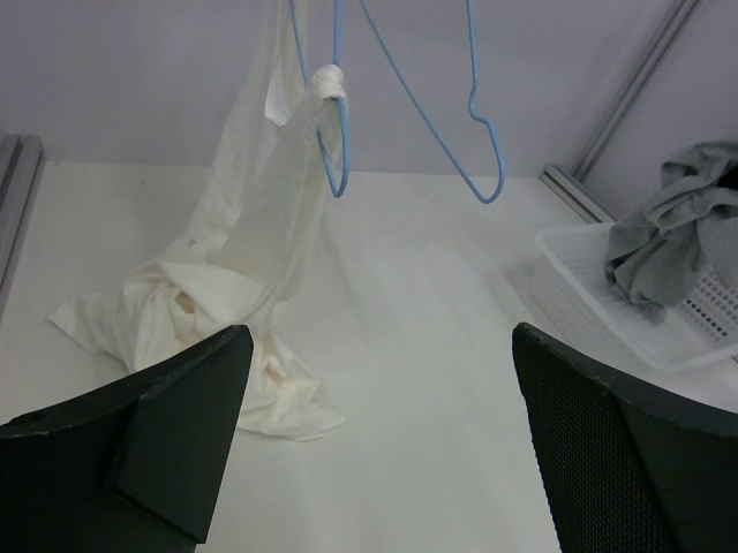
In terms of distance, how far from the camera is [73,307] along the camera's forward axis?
0.483 m

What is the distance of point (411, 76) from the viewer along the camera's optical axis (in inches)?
30.27

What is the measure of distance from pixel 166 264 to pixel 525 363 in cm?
37.0

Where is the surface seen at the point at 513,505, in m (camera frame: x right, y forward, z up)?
(0.143, 0.462, -0.236)

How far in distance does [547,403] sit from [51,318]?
528 mm

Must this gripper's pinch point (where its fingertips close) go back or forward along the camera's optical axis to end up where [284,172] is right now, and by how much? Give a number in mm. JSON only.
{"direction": "forward", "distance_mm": 177}

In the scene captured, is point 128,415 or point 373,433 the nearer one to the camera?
point 128,415

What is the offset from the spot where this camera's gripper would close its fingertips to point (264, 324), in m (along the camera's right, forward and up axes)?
(-0.101, 0.260, -0.024)

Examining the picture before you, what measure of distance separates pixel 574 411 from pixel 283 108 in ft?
1.417

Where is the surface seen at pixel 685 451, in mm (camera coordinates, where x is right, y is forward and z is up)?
(45, 64, -25)

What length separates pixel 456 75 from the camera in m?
0.797

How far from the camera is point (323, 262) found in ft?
2.164

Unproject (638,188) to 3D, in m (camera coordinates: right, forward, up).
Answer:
(0.563, 0.955, 0.190)

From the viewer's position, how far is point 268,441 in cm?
44.6

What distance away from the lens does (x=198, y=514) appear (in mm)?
109

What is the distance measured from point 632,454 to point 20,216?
26.36 inches

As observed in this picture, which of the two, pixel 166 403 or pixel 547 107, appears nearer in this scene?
pixel 166 403

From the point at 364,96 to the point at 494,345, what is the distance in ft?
1.526

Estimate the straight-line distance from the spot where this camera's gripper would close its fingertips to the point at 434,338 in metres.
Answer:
0.468

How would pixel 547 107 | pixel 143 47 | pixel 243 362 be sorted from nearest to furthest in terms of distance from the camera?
1. pixel 243 362
2. pixel 143 47
3. pixel 547 107

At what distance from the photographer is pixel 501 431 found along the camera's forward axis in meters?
0.524

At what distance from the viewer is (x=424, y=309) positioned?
25.26 inches

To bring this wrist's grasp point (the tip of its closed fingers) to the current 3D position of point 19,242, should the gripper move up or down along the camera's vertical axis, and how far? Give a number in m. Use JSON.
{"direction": "up", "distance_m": 0.061}

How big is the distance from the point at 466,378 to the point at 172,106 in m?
0.578

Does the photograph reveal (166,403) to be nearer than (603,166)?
Yes

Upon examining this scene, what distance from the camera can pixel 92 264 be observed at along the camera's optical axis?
0.547 metres

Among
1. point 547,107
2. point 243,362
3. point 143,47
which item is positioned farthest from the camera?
point 547,107
